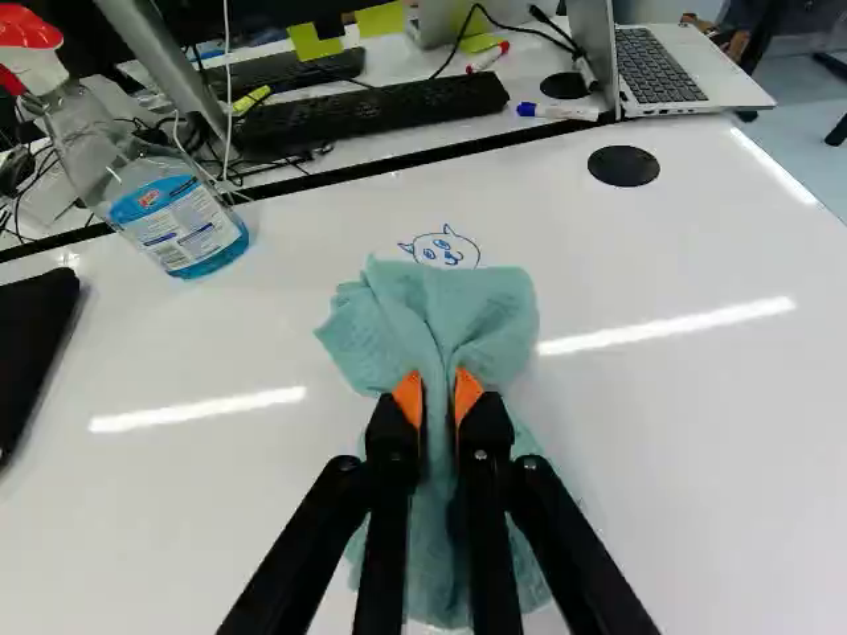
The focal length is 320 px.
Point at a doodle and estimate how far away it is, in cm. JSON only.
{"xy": [445, 250], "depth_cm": 38.8}
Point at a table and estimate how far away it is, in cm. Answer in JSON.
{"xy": [688, 437], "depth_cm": 25.8}
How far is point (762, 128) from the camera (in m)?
1.58
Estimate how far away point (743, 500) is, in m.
0.23
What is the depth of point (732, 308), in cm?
30.8
